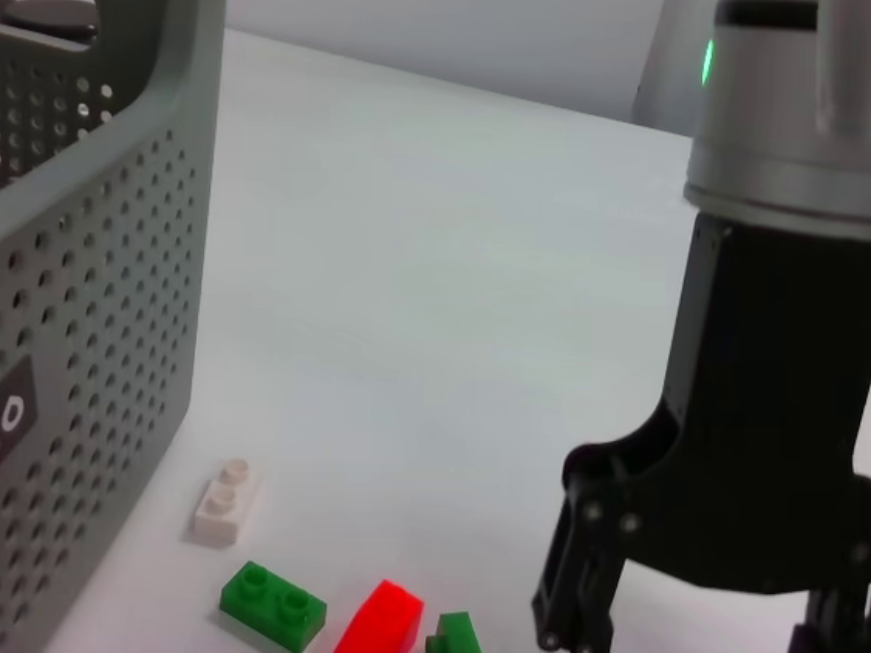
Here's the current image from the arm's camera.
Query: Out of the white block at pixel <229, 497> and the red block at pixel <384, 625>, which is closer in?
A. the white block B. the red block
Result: B
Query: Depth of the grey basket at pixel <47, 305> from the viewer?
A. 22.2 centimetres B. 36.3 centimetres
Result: A
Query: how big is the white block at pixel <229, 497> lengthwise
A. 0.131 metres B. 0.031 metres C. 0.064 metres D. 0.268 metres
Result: B
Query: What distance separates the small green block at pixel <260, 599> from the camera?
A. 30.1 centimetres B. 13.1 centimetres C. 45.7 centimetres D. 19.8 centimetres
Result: A
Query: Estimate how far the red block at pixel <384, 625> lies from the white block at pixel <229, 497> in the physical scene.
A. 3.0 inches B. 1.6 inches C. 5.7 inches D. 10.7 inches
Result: A
